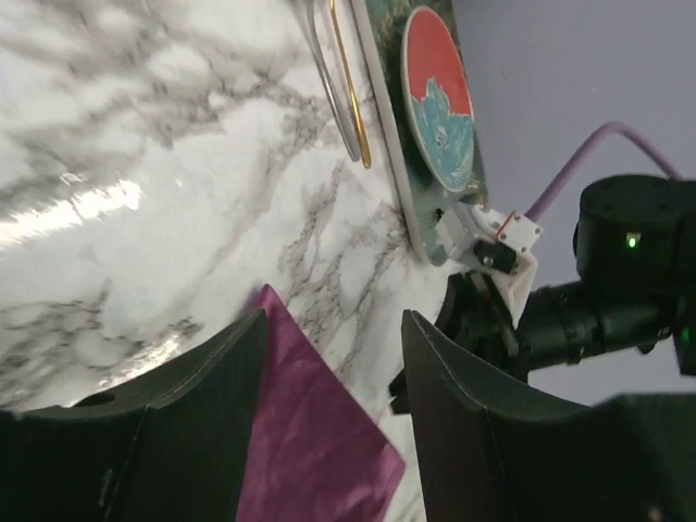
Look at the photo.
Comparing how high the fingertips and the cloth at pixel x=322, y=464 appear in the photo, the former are higher.
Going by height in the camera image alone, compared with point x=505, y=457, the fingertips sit higher.
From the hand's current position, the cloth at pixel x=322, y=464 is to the left.
